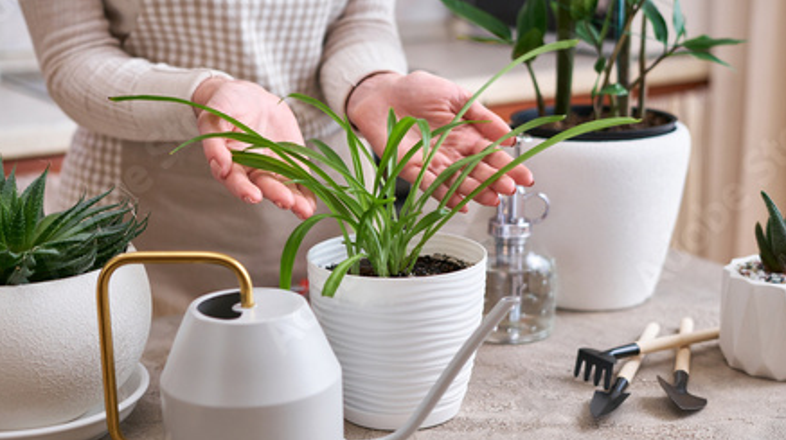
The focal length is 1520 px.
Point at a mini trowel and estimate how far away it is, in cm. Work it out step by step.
Location: (621, 379)
Edge pixels: (596, 417), (657, 324)
Size in the image = √((657 − 596)² + (417 − 324)²) = 111 px
Physical size ≈ 9.8 cm
Depth = focal length × physical size ÷ size in the image = 1520 × 9.8 ÷ 111 = 134.2 cm
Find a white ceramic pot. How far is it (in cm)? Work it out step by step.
Location: (400, 333)
Edge pixels: (360, 424), (439, 236)
Size in the image = √((439 − 360)² + (424 − 236)²) = 204 px
Physical size ≈ 17.1 cm
Depth = focal length × physical size ÷ size in the image = 1520 × 17.1 ÷ 204 = 127.4 cm
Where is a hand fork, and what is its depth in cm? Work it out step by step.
Location: (630, 351)
Edge pixels: (574, 369), (718, 329)
Size in the image = √((718 − 574)² + (369 − 329)²) = 149 px
Physical size ≈ 13.6 cm
Depth = focal length × physical size ÷ size in the image = 1520 × 13.6 ÷ 149 = 138.7 cm
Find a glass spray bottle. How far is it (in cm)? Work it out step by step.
Location: (518, 273)
Edge pixels: (518, 187), (526, 342)
Size in the image = √((526 − 518)² + (342 − 187)²) = 155 px
Physical size ≈ 15.4 cm
Depth = focal length × physical size ÷ size in the image = 1520 × 15.4 ÷ 155 = 151.0 cm
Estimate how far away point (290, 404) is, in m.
1.134
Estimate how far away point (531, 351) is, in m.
1.474
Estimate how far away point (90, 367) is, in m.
1.228
